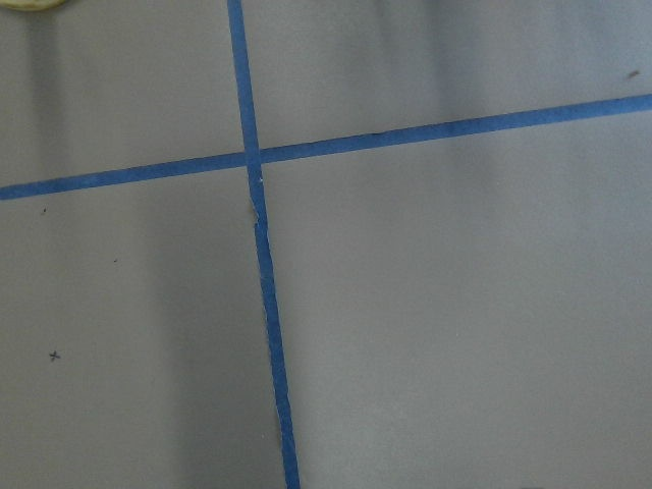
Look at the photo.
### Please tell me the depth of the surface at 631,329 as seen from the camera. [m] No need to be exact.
Approximately 0.31 m

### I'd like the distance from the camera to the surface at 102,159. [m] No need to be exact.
Approximately 0.34 m

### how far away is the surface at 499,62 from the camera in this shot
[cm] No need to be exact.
Approximately 32 cm

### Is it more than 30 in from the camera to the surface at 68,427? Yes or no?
No

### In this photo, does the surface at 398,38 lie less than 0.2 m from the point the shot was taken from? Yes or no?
No

